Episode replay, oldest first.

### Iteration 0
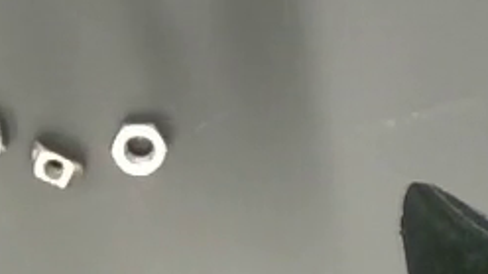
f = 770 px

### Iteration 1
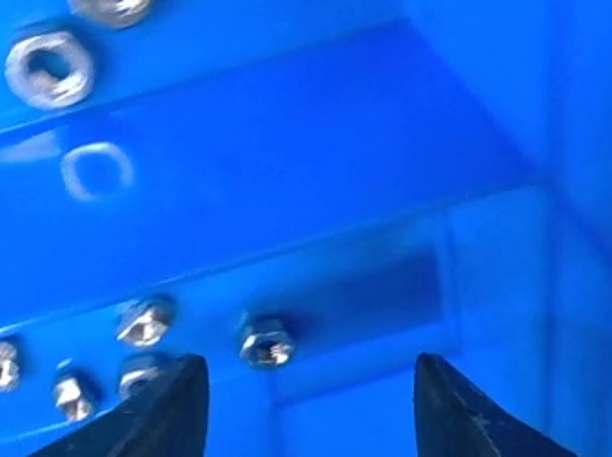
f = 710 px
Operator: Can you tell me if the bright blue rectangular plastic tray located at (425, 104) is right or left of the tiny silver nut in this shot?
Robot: right
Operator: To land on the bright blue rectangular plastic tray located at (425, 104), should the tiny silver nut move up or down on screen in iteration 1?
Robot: up
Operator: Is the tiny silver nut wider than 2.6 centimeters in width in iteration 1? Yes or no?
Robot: no
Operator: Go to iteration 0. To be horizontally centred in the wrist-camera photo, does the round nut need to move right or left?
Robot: right
